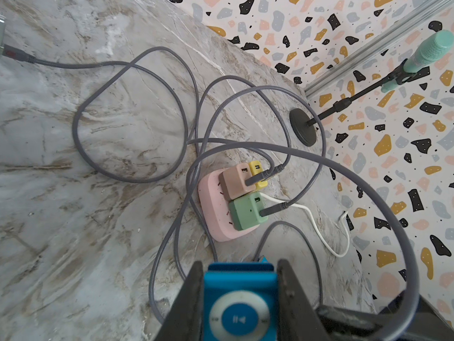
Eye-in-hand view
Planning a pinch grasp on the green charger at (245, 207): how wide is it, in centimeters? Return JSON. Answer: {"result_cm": 5}
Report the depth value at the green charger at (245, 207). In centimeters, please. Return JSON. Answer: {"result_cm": 32}
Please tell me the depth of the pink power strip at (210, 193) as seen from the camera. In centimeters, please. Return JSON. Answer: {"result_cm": 34}
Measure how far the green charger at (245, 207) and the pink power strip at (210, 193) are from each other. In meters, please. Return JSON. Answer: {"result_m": 0.05}
